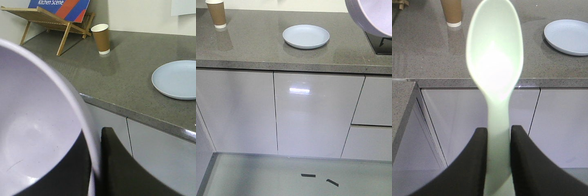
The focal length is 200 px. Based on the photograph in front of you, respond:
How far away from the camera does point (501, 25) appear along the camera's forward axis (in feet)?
0.500

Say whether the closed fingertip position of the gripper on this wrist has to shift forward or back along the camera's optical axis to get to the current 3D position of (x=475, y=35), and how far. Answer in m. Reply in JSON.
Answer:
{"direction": "forward", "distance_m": 0.029}

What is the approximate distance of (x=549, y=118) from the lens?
791 millimetres

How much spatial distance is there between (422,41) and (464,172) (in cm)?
75.2

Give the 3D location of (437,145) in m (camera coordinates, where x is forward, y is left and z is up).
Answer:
(0.940, 0.236, -0.218)

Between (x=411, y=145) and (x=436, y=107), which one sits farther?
(x=436, y=107)

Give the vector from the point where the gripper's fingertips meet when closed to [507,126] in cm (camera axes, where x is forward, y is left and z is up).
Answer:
(0.5, -0.6, 0.7)

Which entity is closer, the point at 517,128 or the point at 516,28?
the point at 517,128

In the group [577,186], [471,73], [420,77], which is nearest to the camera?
[577,186]

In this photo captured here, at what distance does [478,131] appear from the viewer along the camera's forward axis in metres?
0.110

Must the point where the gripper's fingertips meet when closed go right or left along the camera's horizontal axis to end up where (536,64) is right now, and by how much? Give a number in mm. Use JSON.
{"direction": "right", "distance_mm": 149}

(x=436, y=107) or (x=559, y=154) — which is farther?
(x=559, y=154)

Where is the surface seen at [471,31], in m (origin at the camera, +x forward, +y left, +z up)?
(0.149, 0.014, 0.049)

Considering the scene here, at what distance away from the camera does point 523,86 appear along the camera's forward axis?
64.7 centimetres

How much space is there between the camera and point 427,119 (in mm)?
787

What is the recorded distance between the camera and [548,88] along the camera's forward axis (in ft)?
2.190

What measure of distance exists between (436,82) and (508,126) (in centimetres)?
53.6

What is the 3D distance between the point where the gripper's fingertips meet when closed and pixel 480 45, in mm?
74

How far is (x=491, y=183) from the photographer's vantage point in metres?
0.109

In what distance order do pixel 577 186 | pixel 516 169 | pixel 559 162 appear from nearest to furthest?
pixel 577 186
pixel 516 169
pixel 559 162

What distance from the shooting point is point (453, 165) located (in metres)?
0.079

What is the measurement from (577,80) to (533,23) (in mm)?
352

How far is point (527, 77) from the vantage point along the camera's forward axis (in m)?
0.623

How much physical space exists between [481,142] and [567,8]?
1016 mm

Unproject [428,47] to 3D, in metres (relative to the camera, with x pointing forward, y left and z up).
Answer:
(0.724, 0.219, 0.182)

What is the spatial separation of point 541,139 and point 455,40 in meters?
0.570

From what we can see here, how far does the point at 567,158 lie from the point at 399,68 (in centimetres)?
90.9
